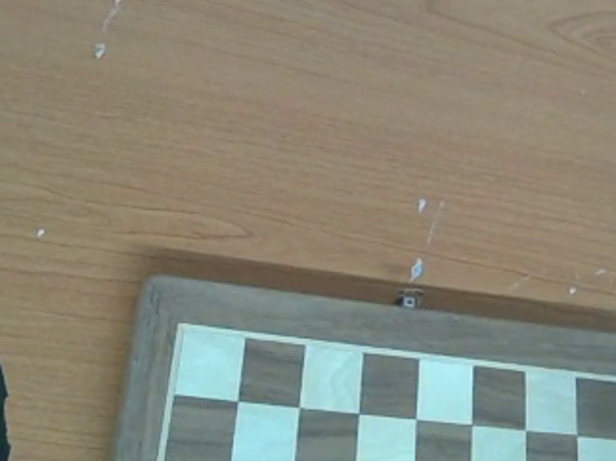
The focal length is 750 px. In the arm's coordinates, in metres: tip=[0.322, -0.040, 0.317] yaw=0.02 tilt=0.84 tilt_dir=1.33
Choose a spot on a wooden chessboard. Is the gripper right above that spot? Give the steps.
Wooden chessboard: pixel (312, 440)
Going straight down, the gripper lands at: (162, 411)
Gap right in the picture ≈ 0.073 m
Gap up in the picture ≈ -0.012 m
Picture right, in the arm's axes = (cos(yaw), sin(yaw)) = (cos(0.02), sin(0.02)) = (1.000, 0.020)
Picture up, in the arm's axes = (-sin(yaw), cos(yaw)) = (-0.020, 1.000)
Move = gap right × picture right + gap up × picture up = 0.073 × (1.000, 0.020) + (-0.012) × (-0.020, 1.000) = (0.073, -0.011) m
New position = tip + move = (0.322, -0.040) + (0.073, -0.011) = (0.395, -0.051) m
Length of the move = √(0.073² + (-0.011)²) = 0.074 m
Lined up (within 0.02 m)? 0.074 ≥ 0.02, so no
